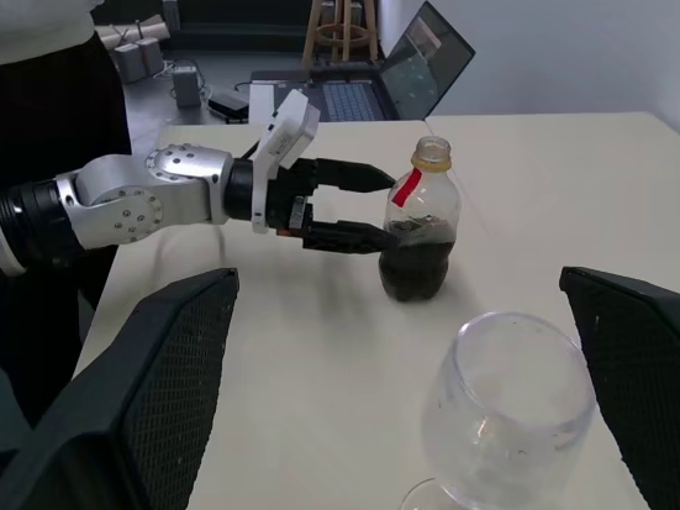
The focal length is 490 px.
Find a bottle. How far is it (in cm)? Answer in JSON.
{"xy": [422, 209], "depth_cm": 39.3}
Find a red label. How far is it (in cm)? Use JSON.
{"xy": [409, 187], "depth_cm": 39.2}
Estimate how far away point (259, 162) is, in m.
0.37
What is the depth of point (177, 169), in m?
0.38
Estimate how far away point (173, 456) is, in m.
0.07
